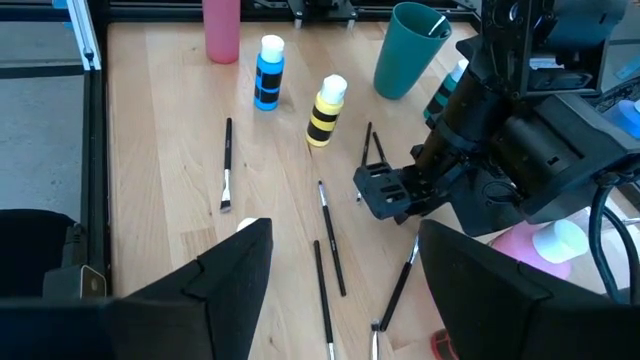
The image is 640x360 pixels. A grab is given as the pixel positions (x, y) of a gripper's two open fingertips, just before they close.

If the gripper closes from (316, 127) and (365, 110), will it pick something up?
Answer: No

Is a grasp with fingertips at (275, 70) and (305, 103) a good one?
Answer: No

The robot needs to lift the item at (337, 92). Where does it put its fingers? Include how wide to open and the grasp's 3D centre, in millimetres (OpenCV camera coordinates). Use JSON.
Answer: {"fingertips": [[308, 96], [349, 109]], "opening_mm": 51, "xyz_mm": [13, -88, 386]}

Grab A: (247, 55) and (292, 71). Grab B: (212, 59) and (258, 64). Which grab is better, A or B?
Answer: A

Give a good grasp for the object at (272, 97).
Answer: [[248, 60], [292, 67]]

